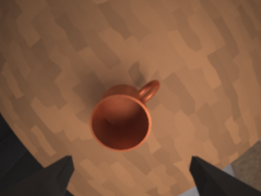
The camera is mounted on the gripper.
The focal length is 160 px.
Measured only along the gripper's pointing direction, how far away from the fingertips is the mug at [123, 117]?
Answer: That'd be 6.4 inches.
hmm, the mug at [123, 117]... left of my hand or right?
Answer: That's left.
